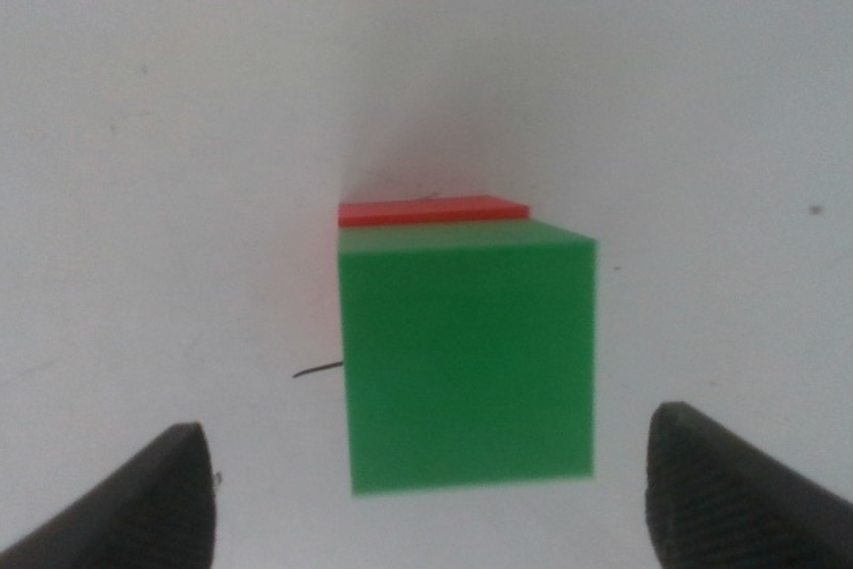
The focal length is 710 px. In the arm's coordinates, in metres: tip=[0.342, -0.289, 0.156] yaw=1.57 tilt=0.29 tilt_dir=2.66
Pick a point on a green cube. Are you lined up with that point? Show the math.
Green cube: at (469, 293)
Going straight down, the gripper lands at: (424, 416)
Error right in the picture ≈ 0.009 m
Error up in the picture ≈ 0.024 m
Picture right, in the arm's axes = (cos(yaw), sin(yaw)) = (cos(1.57), sin(1.57)) = (0.001, 1.000)
Picture up, in the arm's axes = (-sin(yaw), cos(yaw)) = (-1.000, 0.001)
Move = error right * picture right + error up * picture up = 0.009 * (0.001, 1.000) + 0.024 * (-1.000, 0.001) = (-0.024, 0.009) m
Goal = tip + move = (0.342, -0.289) + (-0.024, 0.009) = (0.318, -0.280) m
Length of the move = sqrt((-0.024)^2 + 0.009^2) = 0.026 m
Lined up (within 0.02 m)? 0.026 >= 0.02, so no
